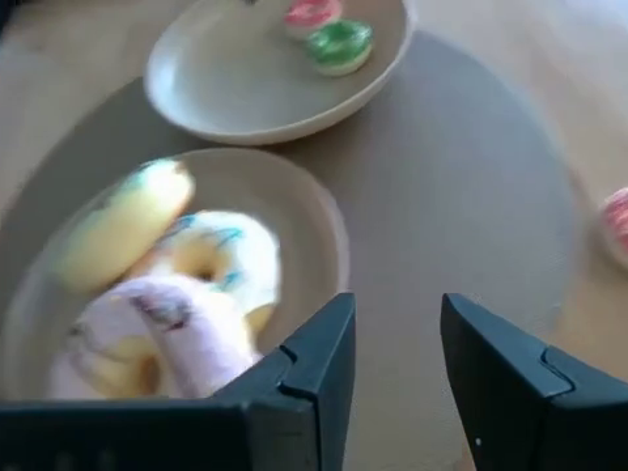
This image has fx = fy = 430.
Suppose both were swapped for identical balls at the same spots. Which ball would appear larger, the green mini donut at pixel (x=340, y=39) or the yellow mini donut at pixel (x=117, y=233)?
(1) the yellow mini donut (2) the green mini donut
(1)
Which side of the green mini donut at pixel (x=340, y=39) would I tap, left or right as seen in the image, to move it farther from the yellow mini donut at pixel (x=117, y=233)?
(1) right (2) left
(2)
For someone facing the camera, would it be right to tell them the green mini donut at pixel (x=340, y=39) is on their right compared to the yellow mini donut at pixel (x=117, y=233)?
(1) no (2) yes
(1)
Assuming they are the same real size, which would fill more of this camera's frame, the yellow mini donut at pixel (x=117, y=233) or the green mini donut at pixel (x=340, y=39)?
(1) the yellow mini donut (2) the green mini donut
(1)
